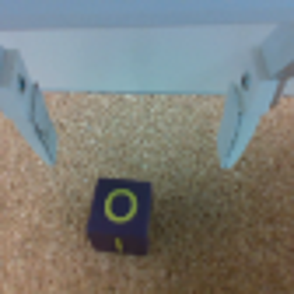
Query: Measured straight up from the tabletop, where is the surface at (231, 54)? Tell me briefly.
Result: Its height is 3.1 centimeters.
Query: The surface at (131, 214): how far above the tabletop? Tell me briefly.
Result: Its height is 3.4 centimeters.
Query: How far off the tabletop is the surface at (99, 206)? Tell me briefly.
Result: It's 3.5 centimeters up.
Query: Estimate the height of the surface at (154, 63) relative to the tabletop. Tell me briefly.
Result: It's 2.2 centimeters up.
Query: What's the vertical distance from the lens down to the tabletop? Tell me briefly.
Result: It's 23.2 centimeters up.
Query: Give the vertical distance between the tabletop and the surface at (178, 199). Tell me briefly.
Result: It's 0.0 centimeters up.
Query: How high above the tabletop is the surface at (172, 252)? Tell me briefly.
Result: It's 0.0 centimeters up.
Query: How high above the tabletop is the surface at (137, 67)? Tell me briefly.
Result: Its height is 1.8 centimeters.
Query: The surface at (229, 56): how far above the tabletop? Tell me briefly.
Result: It's 2.9 centimeters up.
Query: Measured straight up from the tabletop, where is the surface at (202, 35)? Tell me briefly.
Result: It's 4.9 centimeters up.
